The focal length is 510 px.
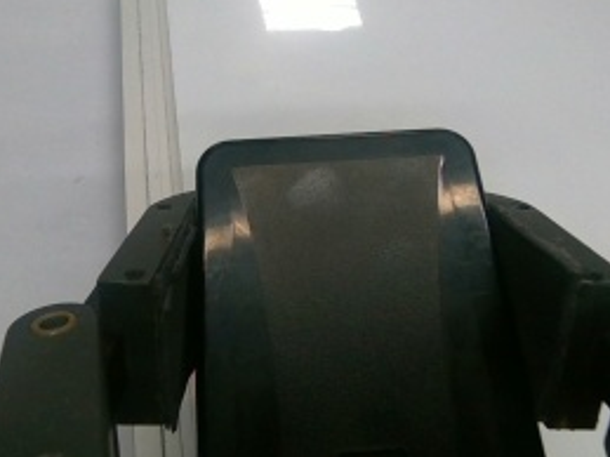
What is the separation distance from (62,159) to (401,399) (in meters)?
0.14

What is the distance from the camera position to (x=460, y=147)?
0.09m

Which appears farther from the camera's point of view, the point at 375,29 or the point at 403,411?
the point at 375,29

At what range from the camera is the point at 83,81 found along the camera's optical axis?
0.18 meters

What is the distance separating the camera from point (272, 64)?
19.5 centimetres

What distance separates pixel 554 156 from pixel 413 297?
0.14m

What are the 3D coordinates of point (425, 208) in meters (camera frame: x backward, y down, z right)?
(-0.081, -0.003, 0.019)

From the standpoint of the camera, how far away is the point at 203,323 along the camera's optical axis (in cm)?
7.5

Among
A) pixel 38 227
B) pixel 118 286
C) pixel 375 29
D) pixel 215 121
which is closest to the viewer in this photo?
pixel 118 286

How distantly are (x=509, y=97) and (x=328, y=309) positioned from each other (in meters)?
0.16

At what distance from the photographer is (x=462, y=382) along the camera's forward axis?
72mm

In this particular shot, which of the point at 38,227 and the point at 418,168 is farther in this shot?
the point at 38,227

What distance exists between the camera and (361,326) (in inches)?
2.87

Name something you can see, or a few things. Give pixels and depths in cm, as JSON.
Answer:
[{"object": "black block", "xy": [333, 295], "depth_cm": 7.4}]

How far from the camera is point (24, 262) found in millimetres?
149

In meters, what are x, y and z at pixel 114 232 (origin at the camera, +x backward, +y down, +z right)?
(-0.157, 0.001, -0.060)

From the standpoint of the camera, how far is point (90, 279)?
0.15 m

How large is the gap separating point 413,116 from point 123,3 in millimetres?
119
